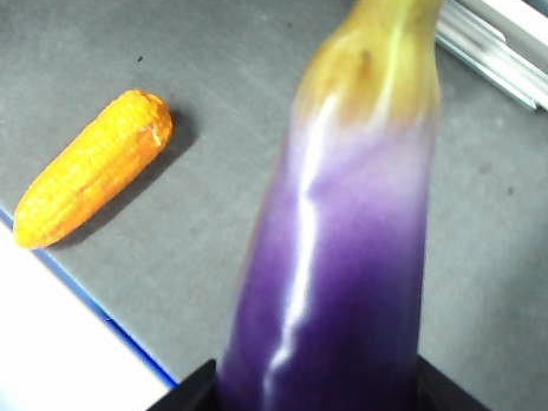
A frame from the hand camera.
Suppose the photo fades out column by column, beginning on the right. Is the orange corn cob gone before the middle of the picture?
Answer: No
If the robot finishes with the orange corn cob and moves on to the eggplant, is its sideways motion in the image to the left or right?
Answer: Right
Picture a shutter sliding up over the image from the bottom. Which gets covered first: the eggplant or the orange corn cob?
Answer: The eggplant
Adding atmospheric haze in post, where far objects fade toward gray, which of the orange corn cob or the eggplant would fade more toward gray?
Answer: The orange corn cob
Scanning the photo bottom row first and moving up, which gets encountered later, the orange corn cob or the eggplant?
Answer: The orange corn cob
